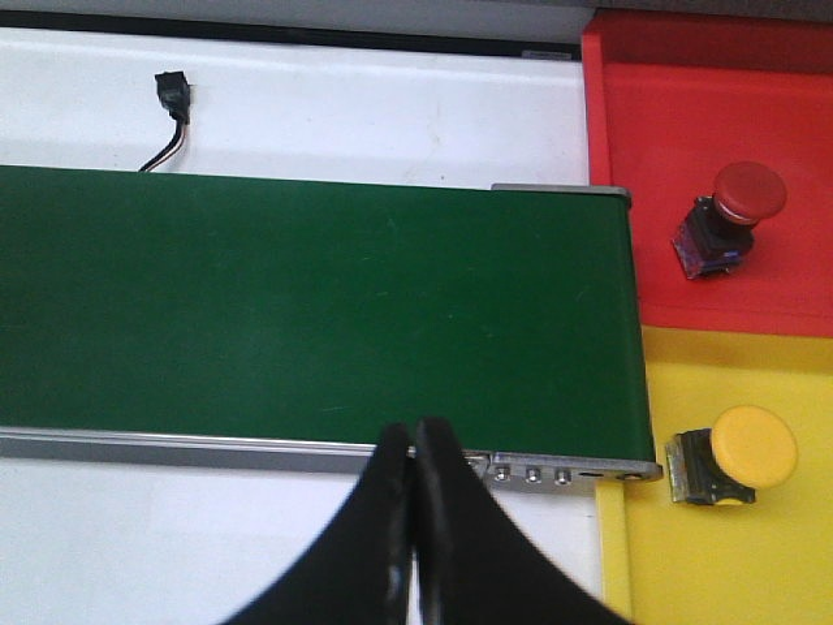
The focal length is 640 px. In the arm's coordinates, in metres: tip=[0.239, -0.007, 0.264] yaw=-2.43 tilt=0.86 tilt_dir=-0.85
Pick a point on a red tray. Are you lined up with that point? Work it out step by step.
Red tray: pixel (650, 130)
Going straight down, the gripper lands at: (434, 590)
Gap right in the picture ≈ 0.165 m
Gap up in the picture ≈ 0.305 m
Picture right, in the arm's axes = (cos(yaw), sin(yaw)) = (cos(-2.43), sin(-2.43)) = (-0.757, -0.653)
Picture up, in the arm's axes = (-sin(yaw), cos(yaw)) = (0.653, -0.757)
Move = gap right × picture right + gap up × picture up = 0.165 × (-0.757, -0.653) + 0.305 × (0.653, -0.757) = (0.074, -0.339) m
Target = tip + move = (0.239, -0.007) + (0.074, -0.339) = (0.313, -0.346) m
Length of the move = √(0.074² + (-0.339)²) = 0.347 m
Lined up (within 0.02 m)? 0.347 ≥ 0.02, so no
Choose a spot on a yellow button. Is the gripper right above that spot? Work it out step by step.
Yellow button: pixel (736, 456)
Going straight down, the gripper lands at: (434, 590)
Gap right in the picture ≈ 0.138 m
Gap up in the picture ≈ 0.049 m
Picture right, in the arm's axes = (cos(yaw), sin(yaw)) = (cos(-2.43), sin(-2.43)) = (-0.757, -0.653)
Picture up, in the arm's axes = (-sin(yaw), cos(yaw)) = (0.653, -0.757)
Move = gap right × picture right + gap up × picture up = 0.138 × (-0.757, -0.653) + 0.049 × (0.653, -0.757) = (-0.072, -0.127) m
Target = tip + move = (0.239, -0.007) + (-0.072, -0.127) = (0.167, -0.134) m
Length of the move = √((-0.072)² + (-0.127)²) = 0.146 m
Lined up (within 0.02 m)? 0.146 ≥ 0.02, so no
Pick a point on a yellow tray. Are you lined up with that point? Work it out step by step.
Yellow tray: pixel (728, 561)
Going straight down, the gripper lands at: (434, 590)
Gap right in the picture ≈ 0.156 m
Gap up in the picture ≈ 0.014 m
Picture right, in the arm's axes = (cos(yaw), sin(yaw)) = (cos(-2.43), sin(-2.43)) = (-0.757, -0.653)
Picture up, in the arm's axes = (-sin(yaw), cos(yaw)) = (0.653, -0.757)
Move = gap right × picture right + gap up × picture up = 0.156 × (-0.757, -0.653) + 0.014 × (0.653, -0.757) = (-0.109, -0.112) m
Target = tip + move = (0.239, -0.007) + (-0.109, -0.112) = (0.130, -0.119) m
Length of the move = √((-0.109)² + (-0.112)²) = 0.156 m
Lined up (within 0.02 m)? 0.156 ≥ 0.02, so no
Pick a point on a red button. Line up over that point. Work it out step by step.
Red button: pixel (728, 215)
Going straight down, the gripper lands at: (434, 590)
Gap right in the picture ≈ 0.169 m
Gap up in the picture ≈ 0.184 m
Picture right, in the arm's axes = (cos(yaw), sin(yaw)) = (cos(-2.43), sin(-2.43)) = (-0.757, -0.653)
Picture up, in the arm's axes = (-sin(yaw), cos(yaw)) = (0.653, -0.757)
Move = gap right × picture right + gap up × picture up = 0.169 × (-0.757, -0.653) + 0.184 × (0.653, -0.757) = (-0.008, -0.250) m
Target = tip + move = (0.239, -0.007) + (-0.008, -0.250) = (0.231, -0.257) m
Length of the move = √((-0.008)² + (-0.250)²) = 0.250 m
Lined up to begin with (within 0.02 m)? 0.250 ≥ 0.02, so no
